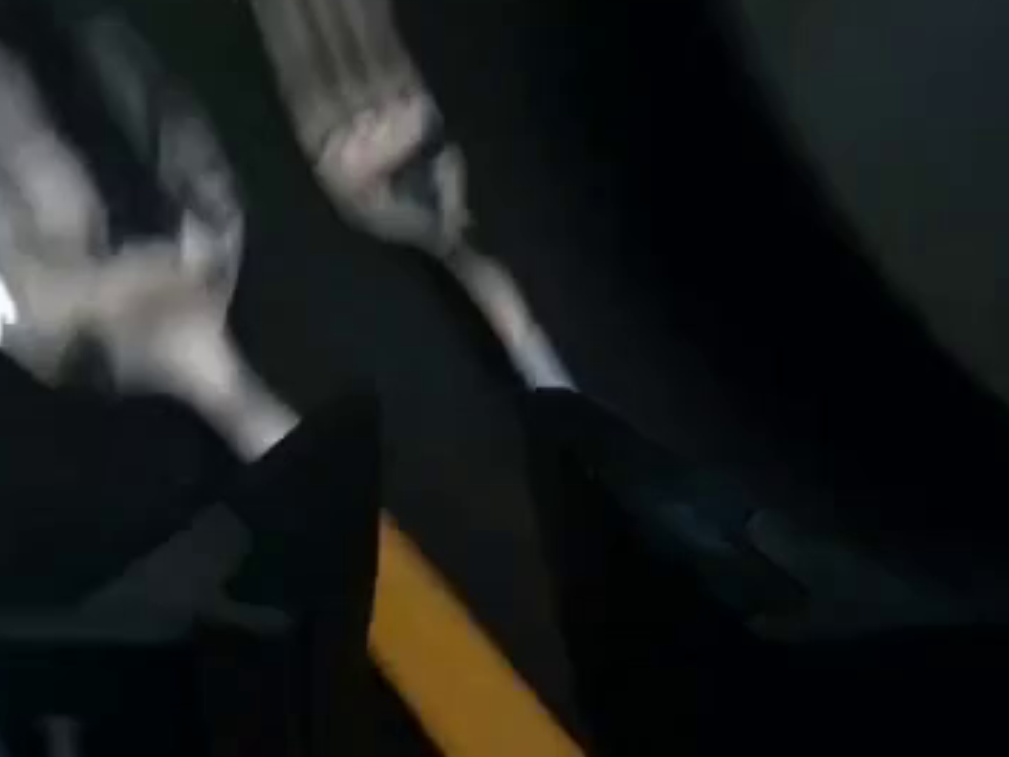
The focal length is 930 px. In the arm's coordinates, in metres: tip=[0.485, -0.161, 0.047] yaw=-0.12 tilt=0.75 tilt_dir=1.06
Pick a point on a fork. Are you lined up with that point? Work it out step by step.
Fork: at (379, 147)
Where the gripper would land if lowered vertically: (350, 482)
Error right in the picture ≈ 0.003 m
Error up in the picture ≈ 0.059 m
Picture right, in the arm's axes = (cos(yaw), sin(yaw)) = (cos(-0.12), sin(-0.12)) = (0.993, -0.120)
Picture up, in the arm's axes = (-sin(yaw), cos(yaw)) = (0.120, 0.993)
Move = error right · picture right + error up · picture up = 0.003 · (0.993, -0.120) + 0.059 · (0.120, 0.993) = (0.010, 0.058) m
New position = tip + move = (0.485, -0.161) + (0.010, 0.058) = (0.495, -0.103) m
Distance to move = √(0.010² + 0.058²) = 0.059 m
Lined up (within 0.02 m)? 0.059 ≥ 0.02, so no
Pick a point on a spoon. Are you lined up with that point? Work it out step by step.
Spoon: at (78, 233)
Where the gripper would land if lowered vertically: (350, 482)
Error right in the picture ≈ -0.047 m
Error up in the picture ≈ 0.037 m
Picture right, in the arm's axes = (cos(yaw), sin(yaw)) = (cos(-0.12), sin(-0.12)) = (0.993, -0.120)
Picture up, in the arm's axes = (-sin(yaw), cos(yaw)) = (0.120, 0.993)
Move = error right · picture right + error up · picture up = -0.047 · (0.993, -0.120) + 0.037 · (0.120, 0.993) = (-0.042, 0.042) m
New position = tip + move = (0.485, -0.161) + (-0.042, 0.042) = (0.443, -0.119) m
Distance to move = √((-0.042)² + 0.042²) = 0.059 m
Lined up (within 0.02 m)? 0.059 ≥ 0.02, so no
